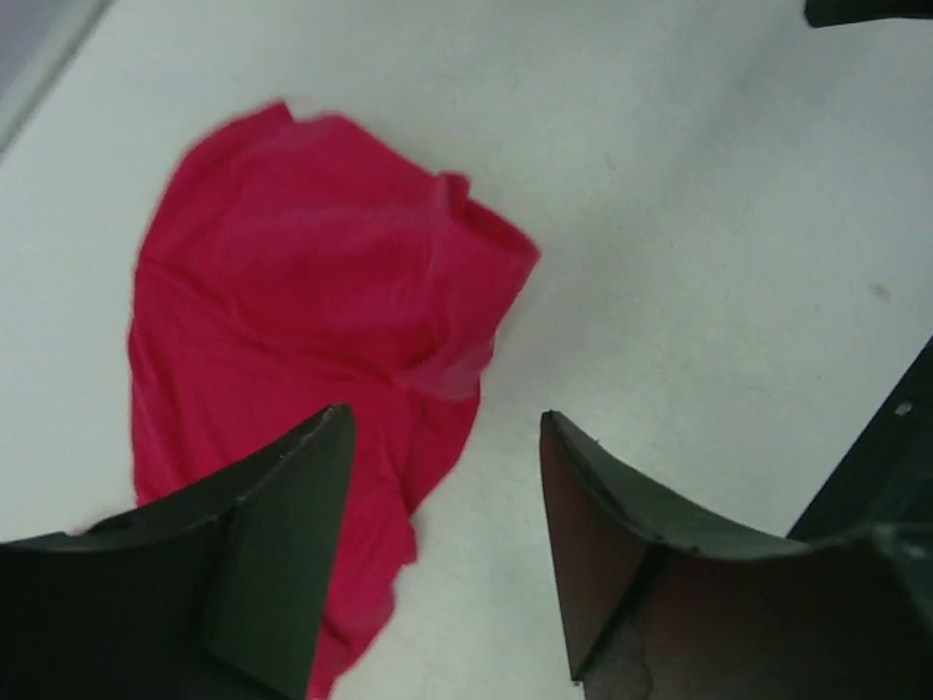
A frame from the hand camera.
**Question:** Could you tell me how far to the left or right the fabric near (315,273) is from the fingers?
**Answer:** 11.6 centimeters to the left, more or less.

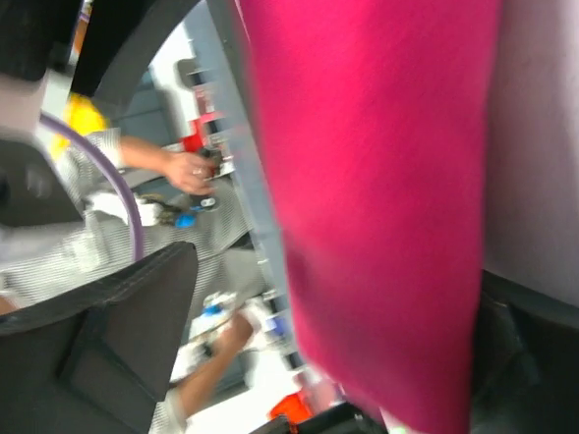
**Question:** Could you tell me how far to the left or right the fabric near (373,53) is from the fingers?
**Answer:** 1.7 centimeters to the right, more or less.

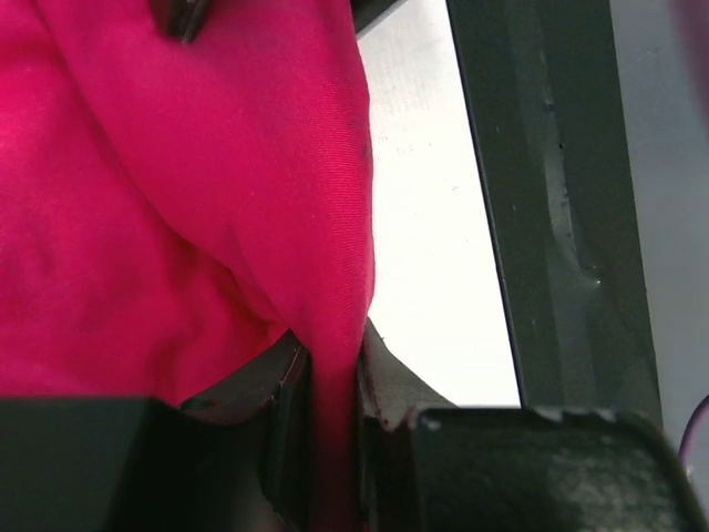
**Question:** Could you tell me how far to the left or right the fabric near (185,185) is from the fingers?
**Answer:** 4.3 centimeters to the left, more or less.

